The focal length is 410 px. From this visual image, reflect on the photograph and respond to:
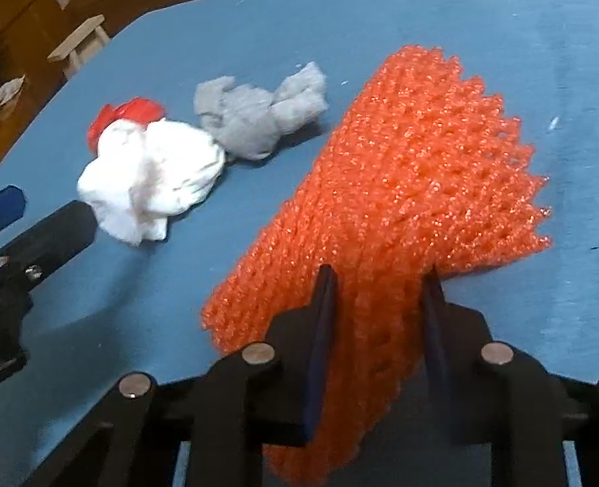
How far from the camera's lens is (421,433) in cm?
12.8

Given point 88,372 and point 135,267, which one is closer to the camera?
point 88,372

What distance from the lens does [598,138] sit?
16.0cm

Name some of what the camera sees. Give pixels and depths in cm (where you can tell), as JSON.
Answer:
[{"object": "blue-covered table", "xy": [576, 61], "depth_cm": 19.2}, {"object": "tissue", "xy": [148, 175], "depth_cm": 18.9}, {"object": "orange foam net sleeve", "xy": [409, 181]}]

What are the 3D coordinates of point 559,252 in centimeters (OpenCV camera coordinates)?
(10.4, 0.7, 14.2)

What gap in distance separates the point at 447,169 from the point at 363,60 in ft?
0.526

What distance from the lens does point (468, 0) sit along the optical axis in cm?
25.9

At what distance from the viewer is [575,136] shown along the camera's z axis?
16.6cm

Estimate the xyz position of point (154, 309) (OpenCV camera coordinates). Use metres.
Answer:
(-0.073, 0.034, 0.195)

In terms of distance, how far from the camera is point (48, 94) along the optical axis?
151.0 centimetres

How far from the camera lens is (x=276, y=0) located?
1.148 ft

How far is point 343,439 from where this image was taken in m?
0.109

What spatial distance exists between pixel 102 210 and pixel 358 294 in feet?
0.448

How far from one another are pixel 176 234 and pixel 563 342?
0.628 feet

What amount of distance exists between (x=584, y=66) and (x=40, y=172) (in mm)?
436

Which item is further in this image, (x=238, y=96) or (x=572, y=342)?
(x=238, y=96)

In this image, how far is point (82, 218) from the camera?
14.5 cm

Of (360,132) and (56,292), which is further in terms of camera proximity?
(56,292)
